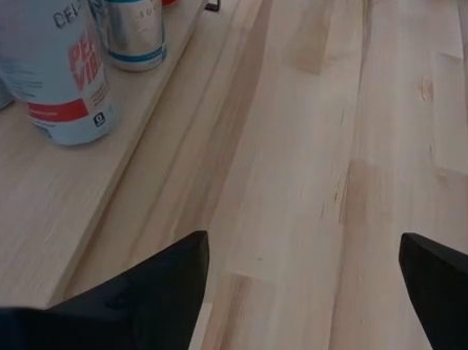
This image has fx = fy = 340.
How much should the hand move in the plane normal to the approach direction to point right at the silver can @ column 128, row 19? 123 mm left, 90 mm up
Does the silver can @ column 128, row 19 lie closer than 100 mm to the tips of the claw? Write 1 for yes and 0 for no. 0
